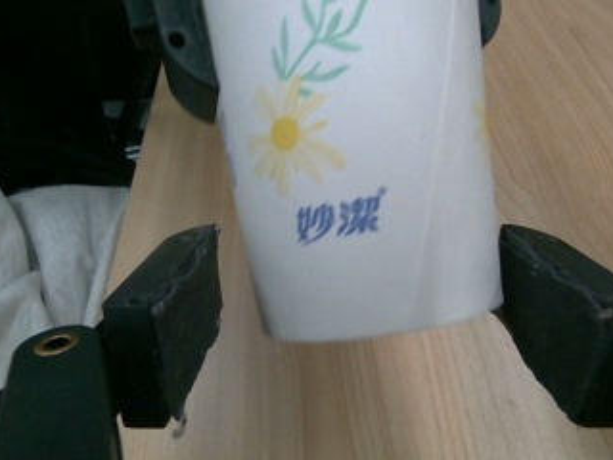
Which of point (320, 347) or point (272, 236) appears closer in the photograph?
point (272, 236)

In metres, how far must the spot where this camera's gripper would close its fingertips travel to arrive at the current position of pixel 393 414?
0.104

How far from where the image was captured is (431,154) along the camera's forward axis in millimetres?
89

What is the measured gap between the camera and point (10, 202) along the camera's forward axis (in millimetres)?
304

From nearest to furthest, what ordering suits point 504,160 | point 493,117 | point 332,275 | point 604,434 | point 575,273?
point 575,273, point 332,275, point 604,434, point 504,160, point 493,117

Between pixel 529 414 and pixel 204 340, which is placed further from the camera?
pixel 529 414

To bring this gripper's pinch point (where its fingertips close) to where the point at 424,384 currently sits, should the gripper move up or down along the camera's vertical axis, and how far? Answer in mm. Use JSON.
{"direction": "down", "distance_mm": 61}

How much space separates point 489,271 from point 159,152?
28.3cm

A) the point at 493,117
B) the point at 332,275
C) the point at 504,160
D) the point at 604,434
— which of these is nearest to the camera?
the point at 332,275

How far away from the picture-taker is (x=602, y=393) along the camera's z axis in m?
0.066

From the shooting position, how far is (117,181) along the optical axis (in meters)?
0.340

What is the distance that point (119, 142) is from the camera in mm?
344

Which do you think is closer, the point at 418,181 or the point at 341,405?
the point at 418,181

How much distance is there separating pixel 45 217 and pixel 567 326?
32.6 centimetres

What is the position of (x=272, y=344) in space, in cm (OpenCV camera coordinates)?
(-1.7, 5.8, 21.1)

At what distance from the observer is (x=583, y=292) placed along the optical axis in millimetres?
67

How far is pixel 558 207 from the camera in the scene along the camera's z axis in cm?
22.3

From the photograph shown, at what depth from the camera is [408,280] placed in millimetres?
93

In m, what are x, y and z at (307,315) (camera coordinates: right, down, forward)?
(0.000, 0.020, 0.097)

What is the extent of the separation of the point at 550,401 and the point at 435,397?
0.156 ft

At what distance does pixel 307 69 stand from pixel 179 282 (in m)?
0.051

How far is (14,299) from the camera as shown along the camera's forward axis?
0.804 feet

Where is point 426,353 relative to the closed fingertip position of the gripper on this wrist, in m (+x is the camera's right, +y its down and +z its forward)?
(0.043, 0.050, 0.081)

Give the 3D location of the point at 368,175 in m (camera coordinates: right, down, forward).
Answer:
(0.014, -0.012, 0.090)

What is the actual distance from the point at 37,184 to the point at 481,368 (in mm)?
331

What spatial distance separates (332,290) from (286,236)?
16mm

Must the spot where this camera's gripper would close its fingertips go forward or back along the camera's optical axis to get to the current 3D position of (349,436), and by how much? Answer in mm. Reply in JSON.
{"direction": "forward", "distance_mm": 68}
